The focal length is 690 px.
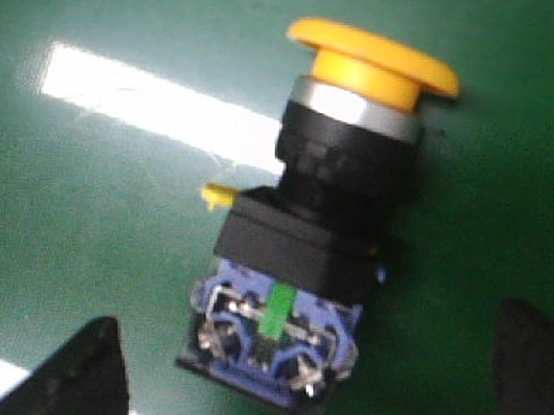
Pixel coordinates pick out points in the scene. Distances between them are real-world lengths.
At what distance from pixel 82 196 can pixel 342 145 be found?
0.238ft

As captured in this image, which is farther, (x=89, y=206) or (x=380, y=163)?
(x=89, y=206)

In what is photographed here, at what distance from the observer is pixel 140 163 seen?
0.571 feet

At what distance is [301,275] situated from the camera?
0.461 feet

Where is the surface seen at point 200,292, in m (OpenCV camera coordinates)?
(-0.017, 0.019, 0.160)

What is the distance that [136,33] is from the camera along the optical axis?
0.565 feet

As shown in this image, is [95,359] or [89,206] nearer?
[95,359]

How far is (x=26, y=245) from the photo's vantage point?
0.180 meters

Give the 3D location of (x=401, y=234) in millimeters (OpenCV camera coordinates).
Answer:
(29, 6, 163)

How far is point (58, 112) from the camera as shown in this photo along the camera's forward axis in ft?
0.580

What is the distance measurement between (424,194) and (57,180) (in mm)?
91

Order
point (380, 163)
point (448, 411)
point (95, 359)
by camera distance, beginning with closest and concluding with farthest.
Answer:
point (95, 359) < point (380, 163) < point (448, 411)

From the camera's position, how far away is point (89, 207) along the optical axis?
177mm

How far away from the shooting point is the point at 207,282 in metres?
0.158

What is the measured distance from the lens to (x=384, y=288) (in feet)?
0.539

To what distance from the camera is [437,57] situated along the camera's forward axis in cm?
15.9

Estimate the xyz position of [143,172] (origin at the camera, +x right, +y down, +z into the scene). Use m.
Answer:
(-0.033, -0.009, 0.174)

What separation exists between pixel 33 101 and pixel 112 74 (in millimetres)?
22

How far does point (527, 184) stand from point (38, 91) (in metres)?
0.122

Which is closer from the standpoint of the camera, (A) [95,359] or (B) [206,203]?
(A) [95,359]

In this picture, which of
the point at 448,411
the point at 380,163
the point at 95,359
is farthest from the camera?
the point at 448,411

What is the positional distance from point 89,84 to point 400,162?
81mm
